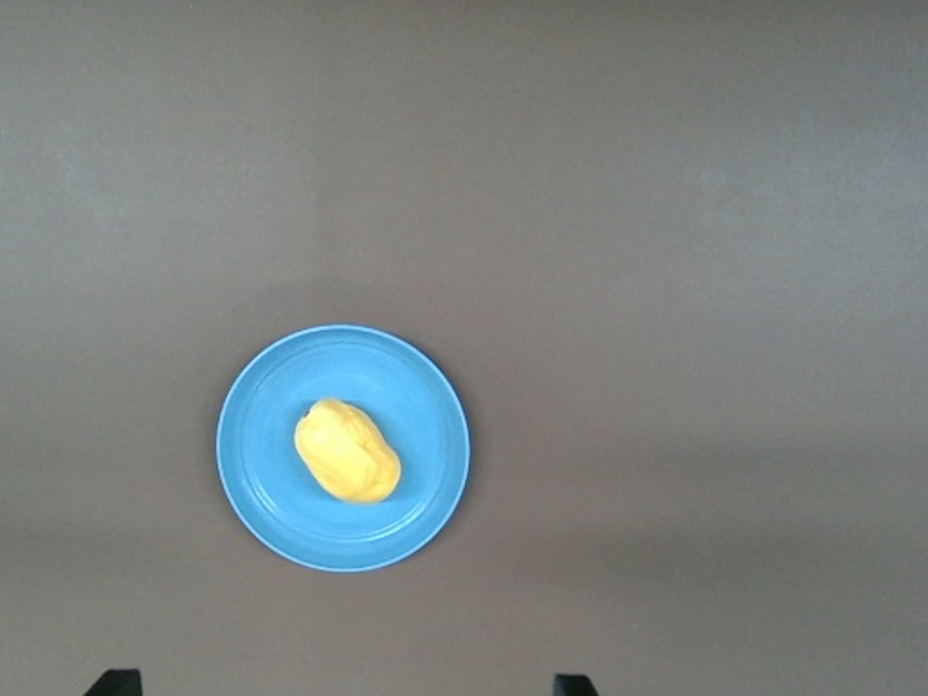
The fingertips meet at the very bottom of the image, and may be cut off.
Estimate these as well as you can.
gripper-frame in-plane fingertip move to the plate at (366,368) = Left: 0.012 metres, up: 0.067 metres
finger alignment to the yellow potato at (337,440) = Left: 0.032 metres, up: 0.015 metres
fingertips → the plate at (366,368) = 0.403 metres
